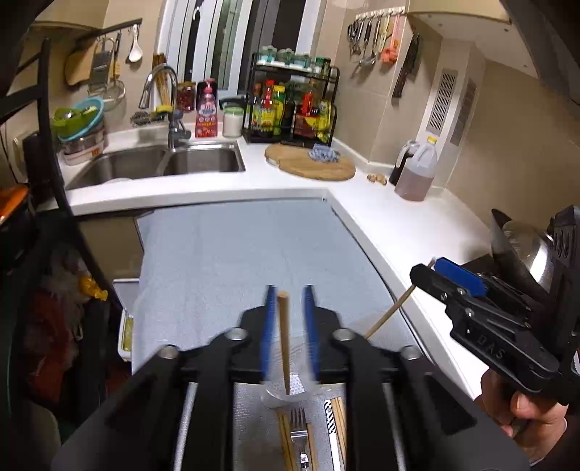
Checking: how far is pixel (388, 210) from my camera right now?
Around 0.633 m.
Which is the more faraway one, pixel (354, 144) or pixel (406, 242)?
Pixel (354, 144).
Pixel (454, 101) — depth?
Around 0.544 m.
Distance, pixel (340, 48) to pixel (406, 242)?
Around 0.979 m.
Less than 0.4 m from the camera: is that where pixel (340, 48) is? Yes or no?
No.
depth of pixel (370, 412)
Around 0.042 m.
is pixel (353, 195) closer than 0.28 m to the camera
Yes or no?
No.
